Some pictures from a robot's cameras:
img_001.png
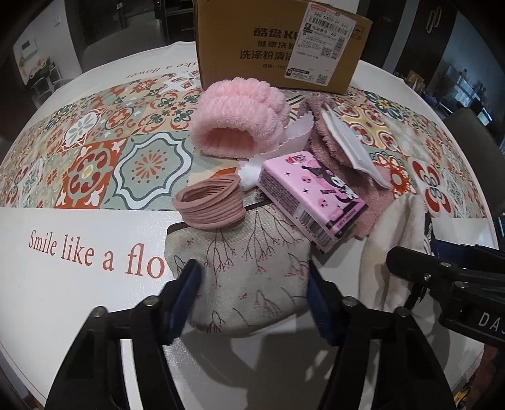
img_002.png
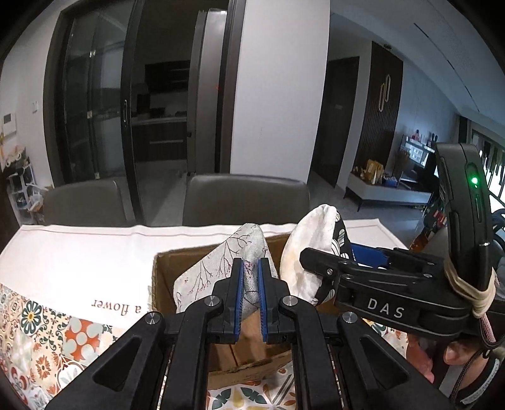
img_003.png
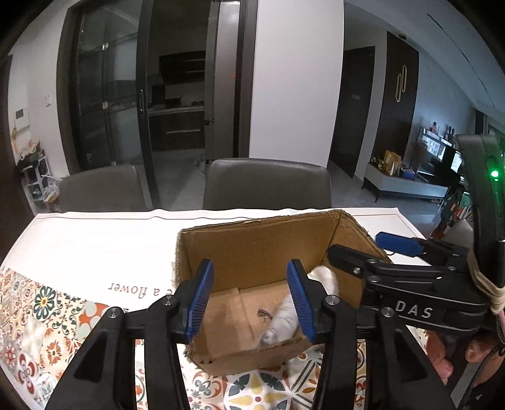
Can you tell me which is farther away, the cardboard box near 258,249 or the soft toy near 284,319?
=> The cardboard box.
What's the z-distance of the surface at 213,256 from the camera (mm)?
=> 244 millimeters.
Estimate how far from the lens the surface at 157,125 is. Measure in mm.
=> 2714 millimeters.
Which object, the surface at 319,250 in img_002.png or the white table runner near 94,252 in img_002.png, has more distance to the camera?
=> The white table runner near 94,252 in img_002.png.
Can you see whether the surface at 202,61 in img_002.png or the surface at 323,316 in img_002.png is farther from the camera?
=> The surface at 202,61 in img_002.png.
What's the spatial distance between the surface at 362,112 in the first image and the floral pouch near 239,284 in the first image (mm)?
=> 299 millimeters.
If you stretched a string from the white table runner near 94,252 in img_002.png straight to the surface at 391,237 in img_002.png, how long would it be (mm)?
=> 884 millimeters.
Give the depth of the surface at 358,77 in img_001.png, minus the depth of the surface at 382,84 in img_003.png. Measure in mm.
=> -1232 millimeters.
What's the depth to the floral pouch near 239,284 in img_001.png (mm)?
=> 109 millimeters.
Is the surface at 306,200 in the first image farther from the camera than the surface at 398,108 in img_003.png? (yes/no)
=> No.
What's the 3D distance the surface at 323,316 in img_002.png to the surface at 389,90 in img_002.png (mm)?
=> 2921 millimeters.
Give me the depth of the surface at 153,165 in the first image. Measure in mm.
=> 167 millimeters.
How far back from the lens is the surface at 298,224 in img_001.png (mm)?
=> 123 millimeters.
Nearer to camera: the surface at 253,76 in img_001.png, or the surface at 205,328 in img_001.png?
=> The surface at 205,328 in img_001.png.
